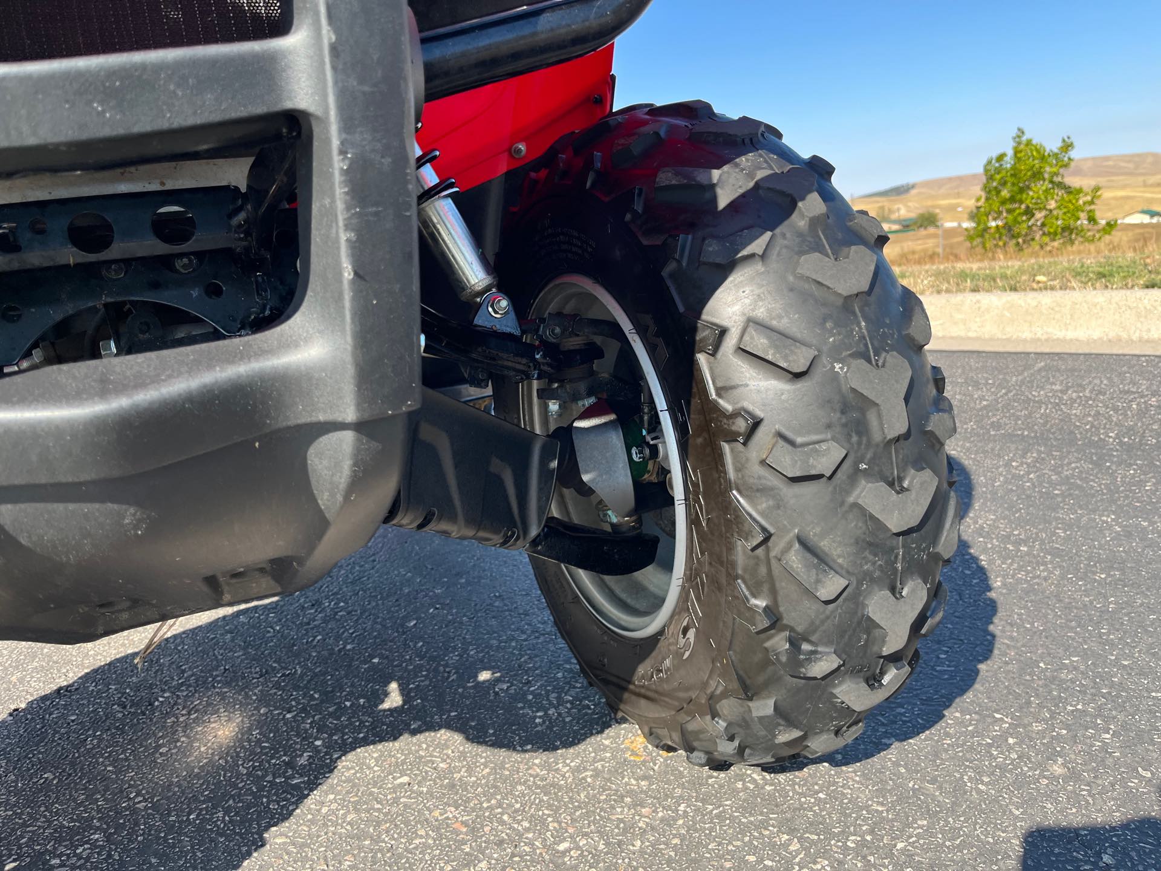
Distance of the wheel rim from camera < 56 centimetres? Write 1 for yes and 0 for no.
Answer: 0
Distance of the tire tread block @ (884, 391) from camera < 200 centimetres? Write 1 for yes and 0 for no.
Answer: 1
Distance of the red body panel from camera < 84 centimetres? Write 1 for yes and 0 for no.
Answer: 0
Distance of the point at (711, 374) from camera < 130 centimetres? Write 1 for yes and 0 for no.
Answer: 1
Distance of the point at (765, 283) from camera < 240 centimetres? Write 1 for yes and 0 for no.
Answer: 1
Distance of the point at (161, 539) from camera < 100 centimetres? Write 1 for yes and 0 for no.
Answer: 1
